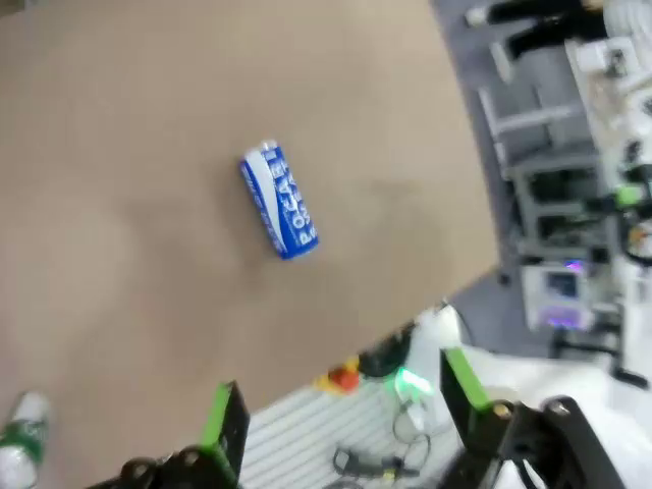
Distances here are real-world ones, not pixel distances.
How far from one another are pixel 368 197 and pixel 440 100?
0.999 feet

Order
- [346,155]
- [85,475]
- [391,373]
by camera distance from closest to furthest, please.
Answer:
[85,475] < [346,155] < [391,373]

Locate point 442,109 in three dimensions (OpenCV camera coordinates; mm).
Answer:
(250, -294, 696)

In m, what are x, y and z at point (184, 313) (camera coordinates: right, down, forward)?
(-0.161, 0.072, 0.413)

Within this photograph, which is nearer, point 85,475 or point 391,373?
point 85,475

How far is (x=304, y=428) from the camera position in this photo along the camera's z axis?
653 millimetres

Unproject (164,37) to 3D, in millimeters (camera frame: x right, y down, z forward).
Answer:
(-195, -267, 377)

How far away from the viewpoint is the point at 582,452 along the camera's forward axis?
0.07 meters

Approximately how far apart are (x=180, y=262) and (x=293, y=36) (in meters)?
0.36

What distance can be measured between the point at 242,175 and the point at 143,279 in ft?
0.58

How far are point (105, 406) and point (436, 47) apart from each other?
2.840 ft

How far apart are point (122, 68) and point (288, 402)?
592 mm

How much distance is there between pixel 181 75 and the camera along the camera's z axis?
0.40 meters

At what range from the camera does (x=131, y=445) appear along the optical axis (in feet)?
1.21

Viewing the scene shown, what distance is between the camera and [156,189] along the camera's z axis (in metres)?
0.39

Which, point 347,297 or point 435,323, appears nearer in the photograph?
point 347,297

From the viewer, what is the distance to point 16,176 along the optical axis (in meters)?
0.29

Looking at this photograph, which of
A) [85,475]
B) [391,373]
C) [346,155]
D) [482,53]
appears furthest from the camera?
[482,53]

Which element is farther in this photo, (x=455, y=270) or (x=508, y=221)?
(x=508, y=221)

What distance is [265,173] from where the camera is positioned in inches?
16.40

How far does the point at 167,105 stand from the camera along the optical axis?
0.39 metres

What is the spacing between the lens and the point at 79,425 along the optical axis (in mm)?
331

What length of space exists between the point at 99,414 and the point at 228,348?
0.18m
